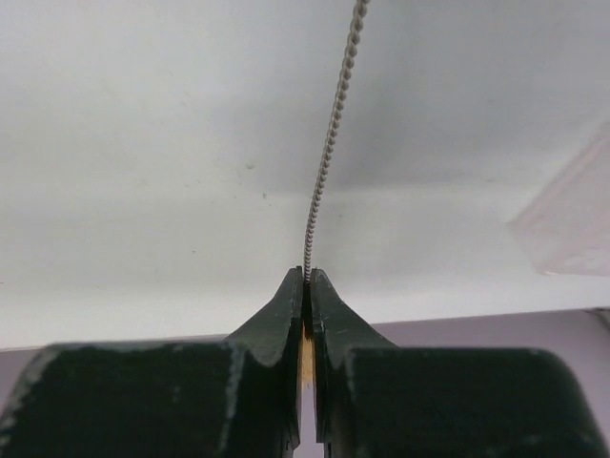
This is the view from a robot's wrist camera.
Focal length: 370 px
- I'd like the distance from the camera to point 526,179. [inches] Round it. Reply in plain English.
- From where the picture was taken, point 526,179 is about 8 inches away.
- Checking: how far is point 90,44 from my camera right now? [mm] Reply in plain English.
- The range from the camera to point 90,44 is 121 millimetres.
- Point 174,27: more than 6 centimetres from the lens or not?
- yes
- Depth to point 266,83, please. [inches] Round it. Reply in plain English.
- Point 266,83 sits 6 inches from the camera.
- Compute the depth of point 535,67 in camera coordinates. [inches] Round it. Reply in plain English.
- Point 535,67 appears at a camera distance of 6 inches.
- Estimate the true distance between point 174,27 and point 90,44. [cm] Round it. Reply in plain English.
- The vector from point 174,27 to point 90,44 has a length of 3 centimetres.
